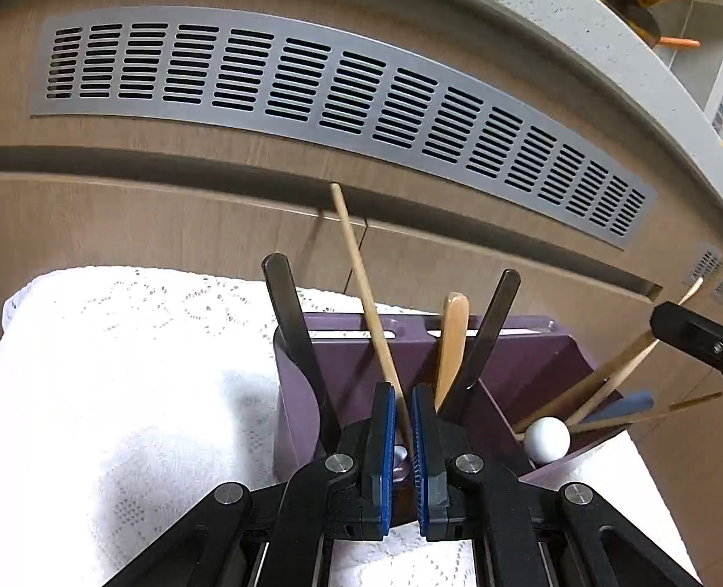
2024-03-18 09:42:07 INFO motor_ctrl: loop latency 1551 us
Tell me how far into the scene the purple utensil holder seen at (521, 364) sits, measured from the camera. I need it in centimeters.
20.1 cm

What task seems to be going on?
The gripper seems to be picking up or placing a thin wooden stick at the container.

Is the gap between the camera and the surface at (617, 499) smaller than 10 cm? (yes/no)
no

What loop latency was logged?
The logged loop latency was 1551 us.

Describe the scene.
A robot gripper with blue-lined fingers reaches toward a purple divided container holding wooden sticks, dark handles and a white ball. The container sits on a white lace-patterned cloth. Behind it is a curved wood-look panel with a metal vent.

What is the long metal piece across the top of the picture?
It is a curved silver vent grille with rows of slots.

